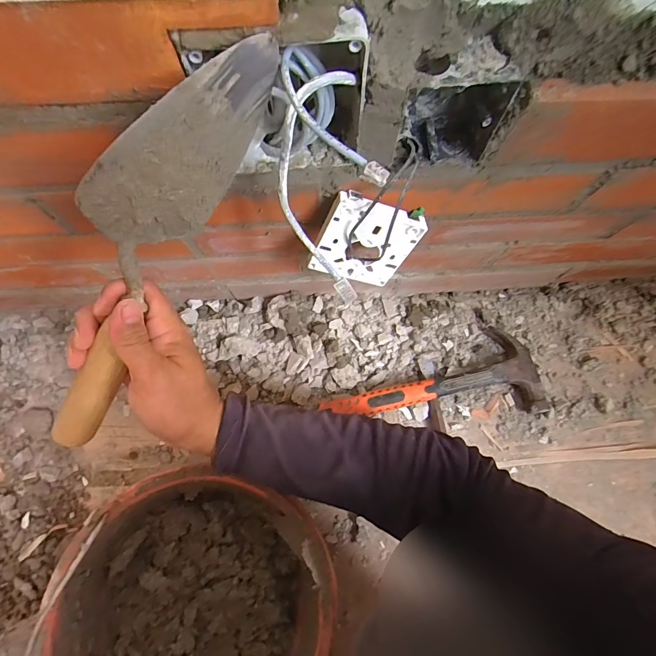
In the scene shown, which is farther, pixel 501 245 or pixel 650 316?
pixel 650 316

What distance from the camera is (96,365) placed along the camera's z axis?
0.884 ft

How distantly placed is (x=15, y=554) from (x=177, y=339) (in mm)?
436

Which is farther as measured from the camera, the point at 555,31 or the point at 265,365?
the point at 265,365

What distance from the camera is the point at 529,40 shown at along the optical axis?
0.765ft

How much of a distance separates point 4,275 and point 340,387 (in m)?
0.435

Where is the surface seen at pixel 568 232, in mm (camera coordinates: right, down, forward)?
(270, -107, 422)

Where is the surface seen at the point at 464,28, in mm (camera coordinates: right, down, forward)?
(84, -183, 230)

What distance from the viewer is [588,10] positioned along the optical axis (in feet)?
0.734

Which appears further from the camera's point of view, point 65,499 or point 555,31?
point 65,499

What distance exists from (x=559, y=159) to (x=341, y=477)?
306 mm

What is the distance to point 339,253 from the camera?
36.3 cm

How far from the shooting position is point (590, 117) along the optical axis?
0.847 feet

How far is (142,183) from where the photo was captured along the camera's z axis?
233 millimetres

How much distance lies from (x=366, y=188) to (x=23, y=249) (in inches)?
13.99

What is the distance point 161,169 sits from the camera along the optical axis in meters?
0.232

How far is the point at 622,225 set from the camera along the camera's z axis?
40.8 centimetres

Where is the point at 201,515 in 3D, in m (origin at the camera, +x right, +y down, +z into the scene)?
(-0.130, 0.194, 0.388)

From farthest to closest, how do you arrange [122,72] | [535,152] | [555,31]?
[535,152], [555,31], [122,72]

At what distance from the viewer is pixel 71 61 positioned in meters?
0.203

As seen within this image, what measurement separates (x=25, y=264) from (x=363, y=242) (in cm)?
37.3

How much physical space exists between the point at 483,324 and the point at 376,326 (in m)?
0.157

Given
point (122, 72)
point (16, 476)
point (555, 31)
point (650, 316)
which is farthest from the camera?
point (650, 316)
